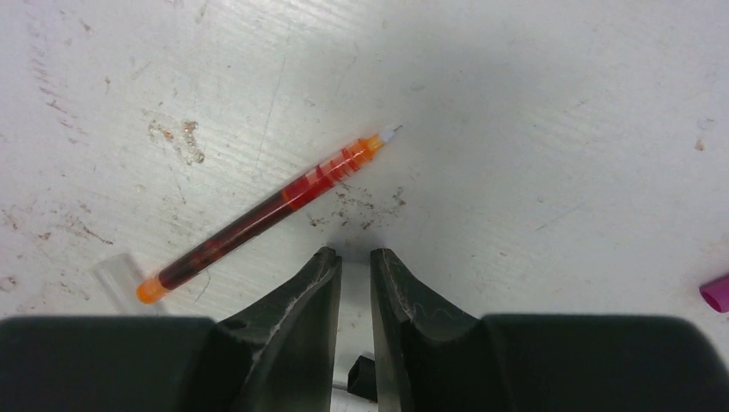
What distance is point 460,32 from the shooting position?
12.0 centimetres

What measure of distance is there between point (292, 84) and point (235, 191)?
4.6cm

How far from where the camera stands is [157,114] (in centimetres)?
13.0

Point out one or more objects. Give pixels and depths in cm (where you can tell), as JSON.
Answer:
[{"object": "red pen", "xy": [266, 210], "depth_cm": 13.5}, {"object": "clear cap", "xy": [120, 275]}]

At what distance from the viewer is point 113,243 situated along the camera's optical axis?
0.490 ft

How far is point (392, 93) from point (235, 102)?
5.4cm

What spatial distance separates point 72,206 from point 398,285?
13.2cm

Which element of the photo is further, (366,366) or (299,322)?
(366,366)

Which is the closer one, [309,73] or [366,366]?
[309,73]

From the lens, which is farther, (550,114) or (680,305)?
(680,305)

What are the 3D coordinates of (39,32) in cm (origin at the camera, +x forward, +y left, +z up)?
(12.1, 10.5, 5.7)

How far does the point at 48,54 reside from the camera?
123 mm

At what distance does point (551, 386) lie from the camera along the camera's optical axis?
0.03 m

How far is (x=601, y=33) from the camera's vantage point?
120 millimetres

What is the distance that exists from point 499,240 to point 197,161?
119mm

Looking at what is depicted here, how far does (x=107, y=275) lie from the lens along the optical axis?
0.503ft

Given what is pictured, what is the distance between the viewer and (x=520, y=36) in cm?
12.0

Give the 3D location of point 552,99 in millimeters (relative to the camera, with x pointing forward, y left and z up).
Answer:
(127, -66, 36)
